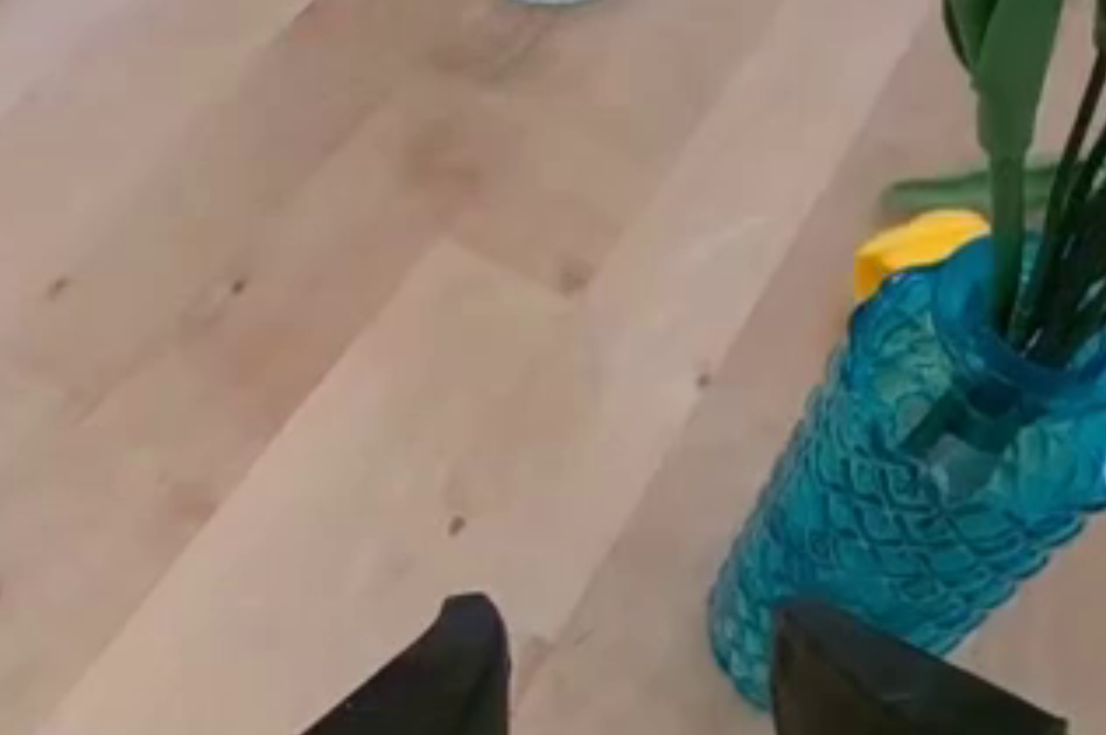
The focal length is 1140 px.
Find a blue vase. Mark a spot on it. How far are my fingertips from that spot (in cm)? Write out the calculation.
Where the fingertips would meet: at (632, 663), depth ≈ 11.0 cm
Blue vase: at (936, 491), depth ≈ 19.4 cm
Forward = object depth − fingertip depth = 19.4 − 11.0 = 8.4 cm
Right of the fingertips ≈ 6.0 cm
Down from the fingertips ≈ -1.5 cm
Straight-line distance = √(forward² + right² + down²) = √(8.4² + 6.0² + (-1.5)²) = 10.4 cm
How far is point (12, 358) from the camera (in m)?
0.320
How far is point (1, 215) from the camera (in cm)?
34.4
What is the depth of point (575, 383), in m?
0.328
